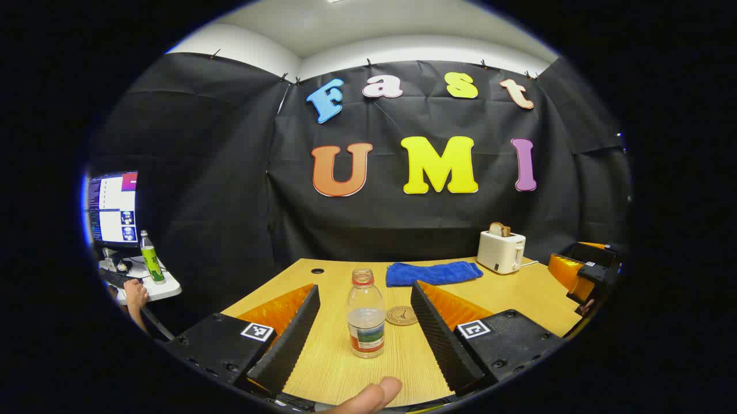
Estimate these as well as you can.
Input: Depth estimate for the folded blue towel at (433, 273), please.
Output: 21.6 inches
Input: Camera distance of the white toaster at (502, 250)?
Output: 19.4 inches
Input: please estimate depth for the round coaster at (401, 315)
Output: 13.7 inches
